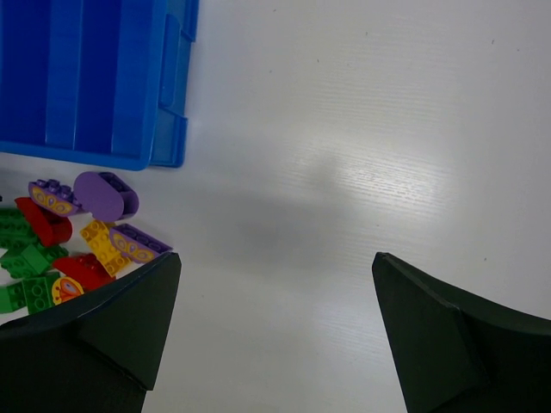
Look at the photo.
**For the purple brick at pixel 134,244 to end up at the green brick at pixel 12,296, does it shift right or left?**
left

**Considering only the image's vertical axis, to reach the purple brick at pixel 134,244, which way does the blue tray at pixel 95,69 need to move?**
down

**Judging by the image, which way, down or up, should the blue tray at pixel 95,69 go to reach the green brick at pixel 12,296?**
down

